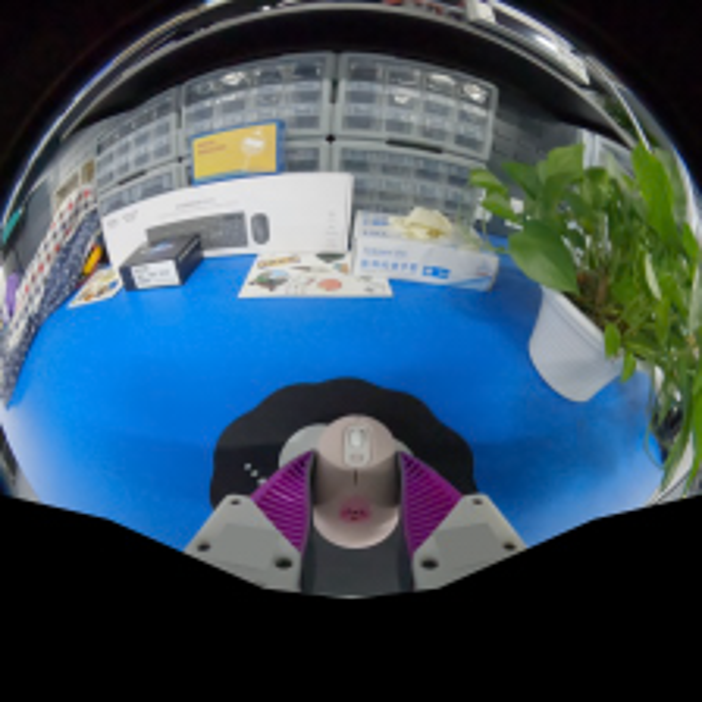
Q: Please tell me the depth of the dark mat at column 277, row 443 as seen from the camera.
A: 0.208m
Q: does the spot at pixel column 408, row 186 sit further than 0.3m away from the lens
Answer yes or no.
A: yes
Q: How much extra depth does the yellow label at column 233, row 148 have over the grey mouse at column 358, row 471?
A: 0.176m
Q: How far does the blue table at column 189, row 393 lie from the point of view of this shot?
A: 0.237m
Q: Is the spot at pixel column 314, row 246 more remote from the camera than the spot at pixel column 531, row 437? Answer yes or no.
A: yes
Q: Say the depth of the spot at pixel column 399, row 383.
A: 0.264m
